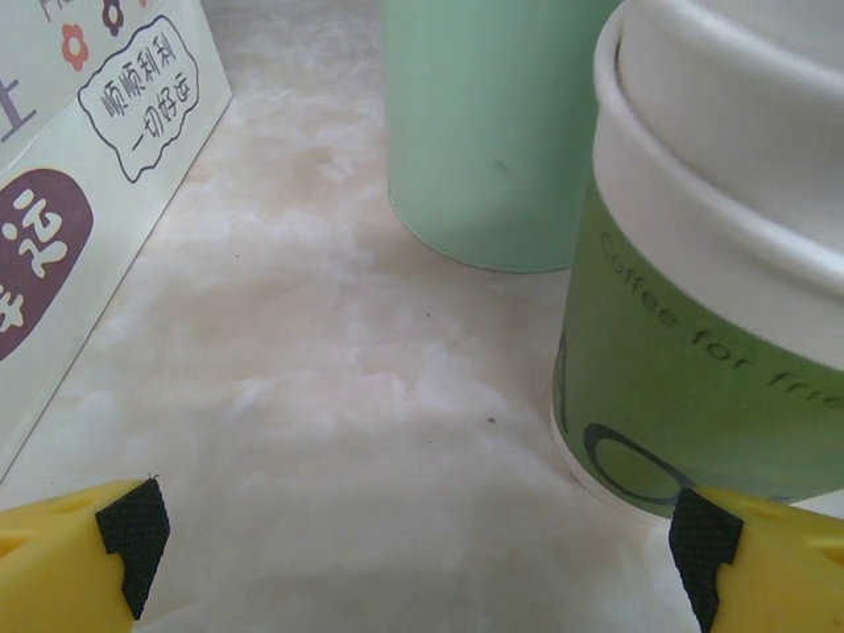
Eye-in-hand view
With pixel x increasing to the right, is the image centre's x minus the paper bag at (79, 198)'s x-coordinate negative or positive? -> positive
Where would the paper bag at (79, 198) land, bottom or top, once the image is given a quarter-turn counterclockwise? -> bottom
